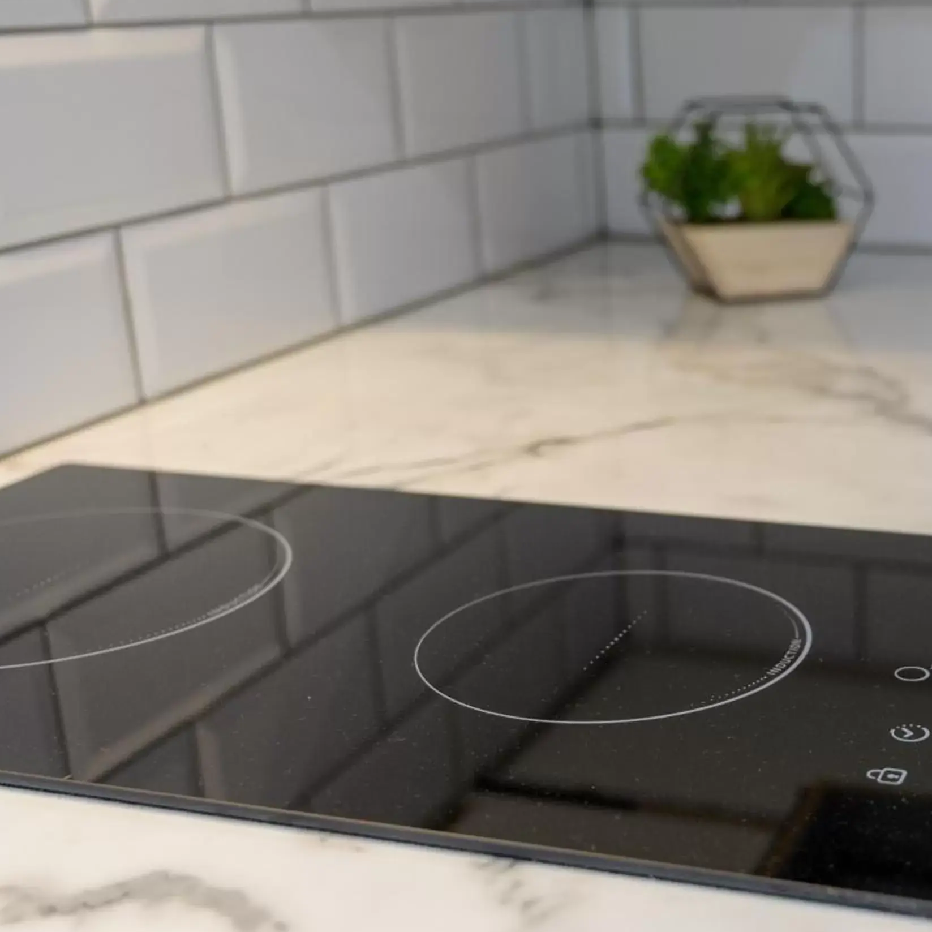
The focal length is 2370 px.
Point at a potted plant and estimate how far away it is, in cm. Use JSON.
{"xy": [754, 198], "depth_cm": 168.5}
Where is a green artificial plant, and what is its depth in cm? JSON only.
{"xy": [737, 179], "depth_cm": 168.3}
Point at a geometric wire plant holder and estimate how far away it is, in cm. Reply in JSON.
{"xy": [769, 240], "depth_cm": 168.0}
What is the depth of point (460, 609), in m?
1.156
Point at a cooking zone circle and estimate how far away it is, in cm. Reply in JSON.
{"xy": [611, 648], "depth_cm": 111.7}
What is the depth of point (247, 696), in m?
1.086
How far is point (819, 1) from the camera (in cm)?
184.4
